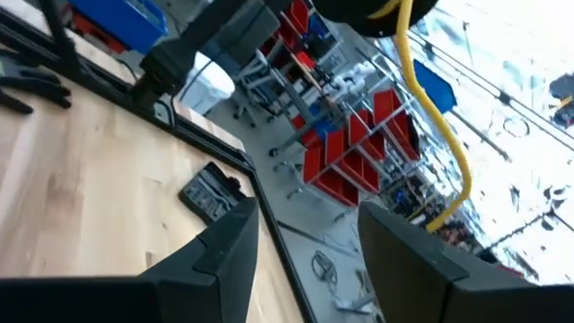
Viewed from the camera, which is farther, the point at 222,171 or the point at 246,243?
the point at 222,171

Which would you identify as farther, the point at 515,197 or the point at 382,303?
the point at 515,197

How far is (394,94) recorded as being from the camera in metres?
3.246

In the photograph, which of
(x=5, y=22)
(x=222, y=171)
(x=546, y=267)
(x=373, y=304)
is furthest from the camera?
(x=546, y=267)

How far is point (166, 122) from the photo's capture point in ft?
2.255

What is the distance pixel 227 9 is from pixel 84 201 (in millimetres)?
418

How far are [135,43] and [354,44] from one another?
13.146 feet

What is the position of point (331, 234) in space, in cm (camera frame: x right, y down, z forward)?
(51.4, 84.7, 365.2)

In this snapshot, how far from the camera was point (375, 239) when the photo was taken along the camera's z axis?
0.299ft

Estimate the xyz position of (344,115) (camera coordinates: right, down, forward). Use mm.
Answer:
(634, -513, 3504)

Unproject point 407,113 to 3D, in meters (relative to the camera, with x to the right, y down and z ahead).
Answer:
(1.278, -0.512, 3.356)

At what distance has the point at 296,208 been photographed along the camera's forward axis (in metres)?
3.320

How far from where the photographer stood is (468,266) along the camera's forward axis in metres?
0.064

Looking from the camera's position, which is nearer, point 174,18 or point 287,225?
point 287,225

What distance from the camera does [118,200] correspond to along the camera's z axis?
1.507 ft

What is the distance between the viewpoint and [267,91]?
3886 millimetres

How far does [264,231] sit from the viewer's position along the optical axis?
762mm

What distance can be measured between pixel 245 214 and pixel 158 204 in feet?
1.583

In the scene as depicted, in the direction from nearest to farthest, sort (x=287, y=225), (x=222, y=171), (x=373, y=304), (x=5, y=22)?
1. (x=5, y=22)
2. (x=222, y=171)
3. (x=287, y=225)
4. (x=373, y=304)

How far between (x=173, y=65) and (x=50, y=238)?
38.1 centimetres

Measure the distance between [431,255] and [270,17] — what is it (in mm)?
3169

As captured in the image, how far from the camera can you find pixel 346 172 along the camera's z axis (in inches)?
135.22

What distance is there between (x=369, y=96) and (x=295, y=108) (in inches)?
40.64
